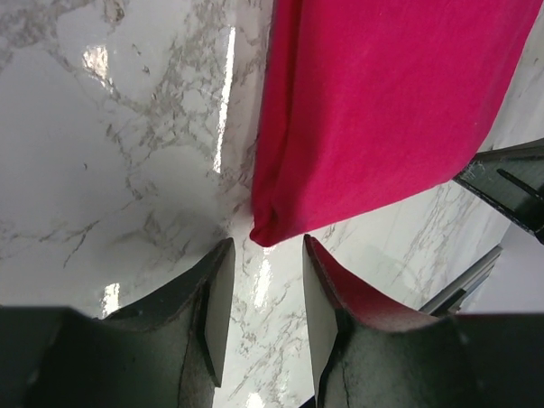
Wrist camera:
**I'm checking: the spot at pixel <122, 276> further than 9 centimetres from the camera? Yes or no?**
Yes.

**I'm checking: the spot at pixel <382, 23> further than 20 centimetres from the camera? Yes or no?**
No.

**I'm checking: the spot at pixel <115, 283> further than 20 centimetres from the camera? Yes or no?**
No.

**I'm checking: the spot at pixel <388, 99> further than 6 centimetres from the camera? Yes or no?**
Yes.

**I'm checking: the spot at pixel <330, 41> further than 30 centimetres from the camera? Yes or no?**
No.

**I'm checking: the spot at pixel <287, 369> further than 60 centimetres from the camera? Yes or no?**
No.

